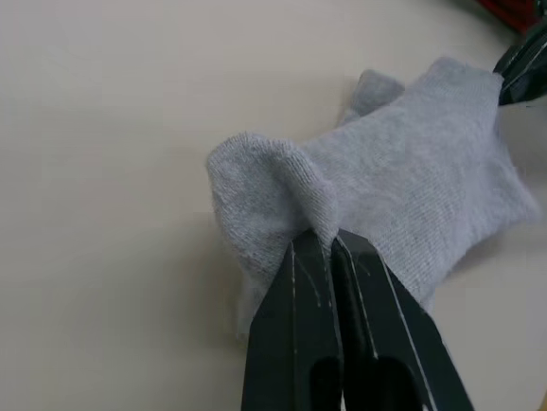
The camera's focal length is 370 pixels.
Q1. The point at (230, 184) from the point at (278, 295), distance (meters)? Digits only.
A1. 0.035

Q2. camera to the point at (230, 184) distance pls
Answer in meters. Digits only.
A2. 0.092

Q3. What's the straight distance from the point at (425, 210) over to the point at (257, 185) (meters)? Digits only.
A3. 0.057

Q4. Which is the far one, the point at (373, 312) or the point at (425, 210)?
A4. point at (425, 210)

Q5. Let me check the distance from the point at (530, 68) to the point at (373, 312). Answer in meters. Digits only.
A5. 0.172

